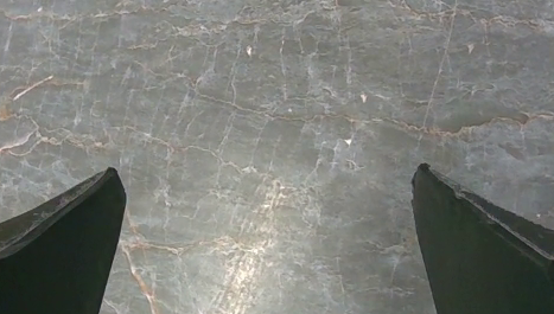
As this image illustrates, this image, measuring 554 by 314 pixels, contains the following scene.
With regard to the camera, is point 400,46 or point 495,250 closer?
point 495,250

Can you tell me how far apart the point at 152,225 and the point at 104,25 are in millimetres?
138

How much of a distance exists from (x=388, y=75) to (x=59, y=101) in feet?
0.684

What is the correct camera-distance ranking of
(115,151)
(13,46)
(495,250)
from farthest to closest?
(13,46) → (115,151) → (495,250)

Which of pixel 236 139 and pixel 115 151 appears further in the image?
pixel 115 151

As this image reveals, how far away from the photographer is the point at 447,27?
0.839ft

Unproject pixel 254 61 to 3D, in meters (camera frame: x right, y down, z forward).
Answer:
(-0.013, -0.055, 0.288)

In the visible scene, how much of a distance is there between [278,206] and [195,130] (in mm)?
67

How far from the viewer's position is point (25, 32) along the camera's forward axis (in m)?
0.352

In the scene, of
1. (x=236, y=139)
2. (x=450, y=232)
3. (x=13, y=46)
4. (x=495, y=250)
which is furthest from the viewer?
(x=13, y=46)

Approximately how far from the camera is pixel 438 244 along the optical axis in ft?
0.423

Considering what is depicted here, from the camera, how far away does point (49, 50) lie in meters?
0.341

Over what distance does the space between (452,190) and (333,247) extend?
0.445 ft

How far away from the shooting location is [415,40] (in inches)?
10.23

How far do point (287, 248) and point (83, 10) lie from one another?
21.3cm

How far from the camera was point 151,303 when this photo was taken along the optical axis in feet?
0.914

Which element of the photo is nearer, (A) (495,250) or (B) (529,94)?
(A) (495,250)

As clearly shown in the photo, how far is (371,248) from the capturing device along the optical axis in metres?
0.247

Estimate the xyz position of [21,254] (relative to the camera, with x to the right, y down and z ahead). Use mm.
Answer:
(-45, 17, 90)

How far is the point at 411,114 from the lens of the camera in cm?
25.3

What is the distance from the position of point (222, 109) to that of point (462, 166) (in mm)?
130

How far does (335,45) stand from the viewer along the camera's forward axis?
274mm

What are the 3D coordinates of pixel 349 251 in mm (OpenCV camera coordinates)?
(35, 45, 250)
